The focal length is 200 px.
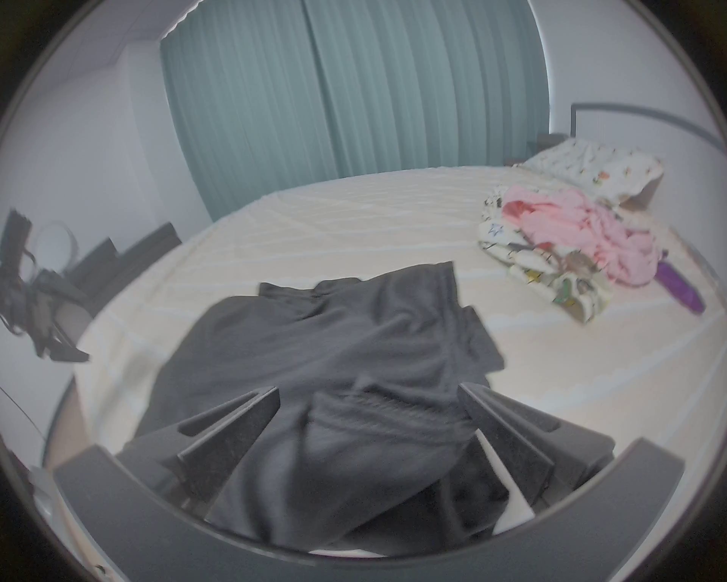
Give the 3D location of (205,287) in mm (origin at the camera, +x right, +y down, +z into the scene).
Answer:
(-300, -9, 312)

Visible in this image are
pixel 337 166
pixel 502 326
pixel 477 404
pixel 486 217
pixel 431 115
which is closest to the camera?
pixel 477 404

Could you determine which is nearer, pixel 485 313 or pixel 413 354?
pixel 413 354

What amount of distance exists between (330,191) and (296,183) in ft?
3.201

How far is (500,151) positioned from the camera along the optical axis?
1051 millimetres

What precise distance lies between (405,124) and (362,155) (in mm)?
377

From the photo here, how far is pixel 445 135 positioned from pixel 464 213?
120.3 cm

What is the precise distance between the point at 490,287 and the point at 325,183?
1118 mm

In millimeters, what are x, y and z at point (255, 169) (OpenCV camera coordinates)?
(-964, -1088, 1450)

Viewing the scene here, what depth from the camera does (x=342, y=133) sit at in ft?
3.879

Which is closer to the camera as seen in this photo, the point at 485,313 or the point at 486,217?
the point at 485,313

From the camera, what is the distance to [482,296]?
18.6cm

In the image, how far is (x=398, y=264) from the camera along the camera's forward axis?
256 millimetres

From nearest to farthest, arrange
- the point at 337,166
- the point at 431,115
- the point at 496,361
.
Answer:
the point at 496,361
the point at 431,115
the point at 337,166

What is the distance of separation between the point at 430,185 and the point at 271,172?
1491mm

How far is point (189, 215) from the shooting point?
1.608 meters

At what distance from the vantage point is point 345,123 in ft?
3.705

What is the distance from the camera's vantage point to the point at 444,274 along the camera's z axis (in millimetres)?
157

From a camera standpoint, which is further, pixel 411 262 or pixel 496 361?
pixel 411 262

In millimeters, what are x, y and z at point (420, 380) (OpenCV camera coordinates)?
(38, 59, 120)

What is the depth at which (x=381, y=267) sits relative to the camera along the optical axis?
25.8 cm

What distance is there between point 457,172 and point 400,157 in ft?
2.106

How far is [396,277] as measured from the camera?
0.172 meters
